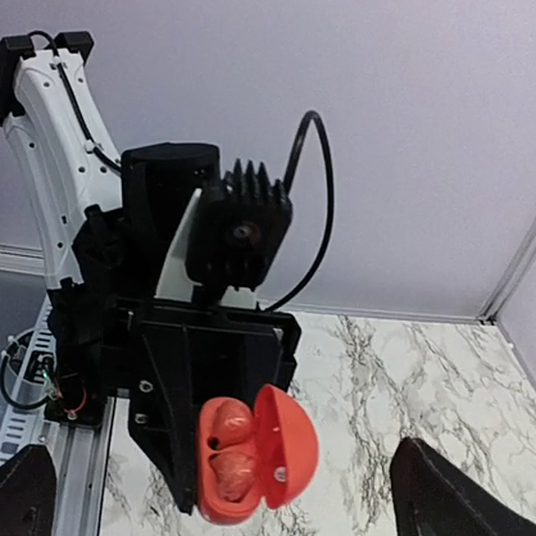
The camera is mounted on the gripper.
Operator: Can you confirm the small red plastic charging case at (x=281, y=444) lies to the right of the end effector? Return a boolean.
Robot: true
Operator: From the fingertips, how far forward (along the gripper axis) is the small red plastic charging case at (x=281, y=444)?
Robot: 0.027 m
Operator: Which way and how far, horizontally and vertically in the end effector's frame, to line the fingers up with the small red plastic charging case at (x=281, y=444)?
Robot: 0.018 m to the right, then 0.023 m down
